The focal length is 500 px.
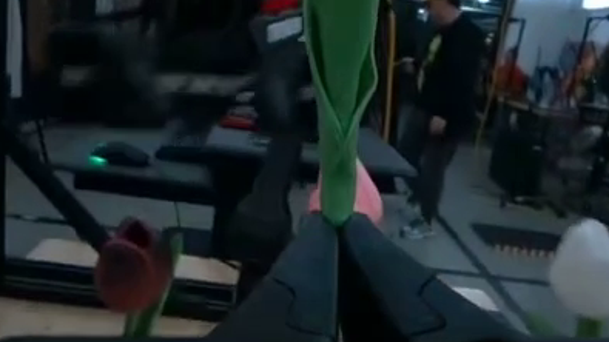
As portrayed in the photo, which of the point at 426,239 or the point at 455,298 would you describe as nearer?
the point at 455,298

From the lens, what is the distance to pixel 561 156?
4.563 metres

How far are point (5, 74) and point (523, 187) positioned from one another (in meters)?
4.584

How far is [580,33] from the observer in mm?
4933

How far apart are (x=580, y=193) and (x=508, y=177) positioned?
62.2 cm

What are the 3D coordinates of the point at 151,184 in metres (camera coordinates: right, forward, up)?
(-0.310, 1.000, -0.026)

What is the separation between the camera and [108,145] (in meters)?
1.069

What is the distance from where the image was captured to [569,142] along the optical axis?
452.4 centimetres

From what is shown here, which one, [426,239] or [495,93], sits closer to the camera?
[426,239]

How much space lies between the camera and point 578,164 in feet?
14.821

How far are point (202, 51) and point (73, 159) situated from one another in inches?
31.90

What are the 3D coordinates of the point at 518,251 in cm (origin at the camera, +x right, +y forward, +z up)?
(139.6, 330.6, -52.6)

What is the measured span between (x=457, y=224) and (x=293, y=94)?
11.447 ft

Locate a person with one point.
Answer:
[447, 100]

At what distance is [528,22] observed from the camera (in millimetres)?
5022

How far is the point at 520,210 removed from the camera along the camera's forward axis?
13.694ft

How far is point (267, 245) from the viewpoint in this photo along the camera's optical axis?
2.119 feet

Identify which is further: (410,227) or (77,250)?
(410,227)
